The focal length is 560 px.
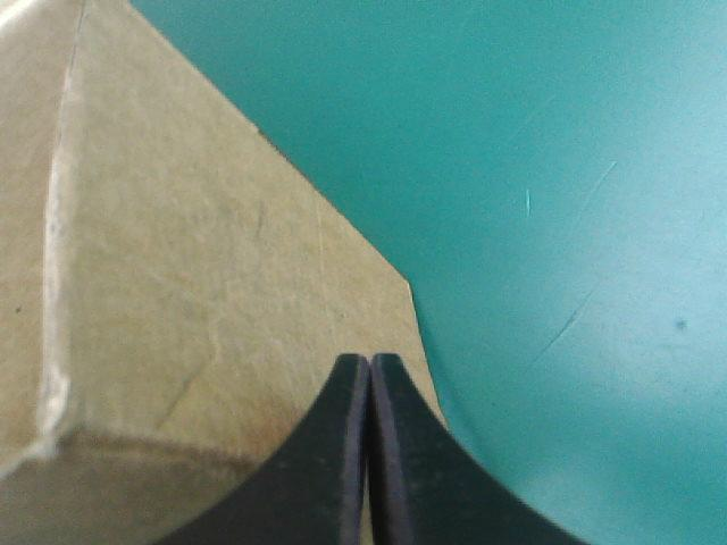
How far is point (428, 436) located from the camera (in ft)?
0.281

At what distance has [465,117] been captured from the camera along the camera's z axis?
271 mm

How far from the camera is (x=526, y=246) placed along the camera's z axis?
0.240 m

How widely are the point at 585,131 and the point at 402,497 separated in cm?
20.8

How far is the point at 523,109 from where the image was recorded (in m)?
0.256

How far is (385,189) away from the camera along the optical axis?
284 millimetres

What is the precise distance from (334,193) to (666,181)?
15.5 centimetres

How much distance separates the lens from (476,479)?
0.074m

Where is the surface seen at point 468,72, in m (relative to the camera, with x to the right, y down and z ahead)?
(0.052, -0.085, 0.275)

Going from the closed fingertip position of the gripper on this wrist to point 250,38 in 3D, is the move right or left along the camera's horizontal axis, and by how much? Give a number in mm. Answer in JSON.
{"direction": "left", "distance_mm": 73}

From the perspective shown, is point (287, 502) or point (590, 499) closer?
point (287, 502)

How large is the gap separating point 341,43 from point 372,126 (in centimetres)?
6.0

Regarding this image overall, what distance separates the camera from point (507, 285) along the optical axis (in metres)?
0.241

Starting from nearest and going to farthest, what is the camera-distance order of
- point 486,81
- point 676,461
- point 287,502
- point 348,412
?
1. point 287,502
2. point 348,412
3. point 676,461
4. point 486,81

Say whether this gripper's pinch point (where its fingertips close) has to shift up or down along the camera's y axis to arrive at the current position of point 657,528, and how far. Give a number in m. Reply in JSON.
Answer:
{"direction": "down", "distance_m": 0.066}

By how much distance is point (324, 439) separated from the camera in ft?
0.274

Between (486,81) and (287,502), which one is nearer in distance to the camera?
(287,502)

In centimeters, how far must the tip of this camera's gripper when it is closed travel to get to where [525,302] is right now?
13.1

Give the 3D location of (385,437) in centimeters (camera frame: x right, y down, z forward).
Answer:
(0.4, 2.9, 8.6)

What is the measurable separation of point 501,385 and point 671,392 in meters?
0.061

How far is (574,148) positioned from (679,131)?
0.039 metres

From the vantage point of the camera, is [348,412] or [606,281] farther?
[606,281]

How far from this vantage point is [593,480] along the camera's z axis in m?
0.209

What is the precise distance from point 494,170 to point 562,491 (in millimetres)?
135

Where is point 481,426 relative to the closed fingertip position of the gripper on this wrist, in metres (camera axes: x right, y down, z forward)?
(0.048, 0.043, 0.111)

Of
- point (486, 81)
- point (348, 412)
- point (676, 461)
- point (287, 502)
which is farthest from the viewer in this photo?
point (486, 81)

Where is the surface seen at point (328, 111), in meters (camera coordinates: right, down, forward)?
(-0.019, -0.076, 0.316)
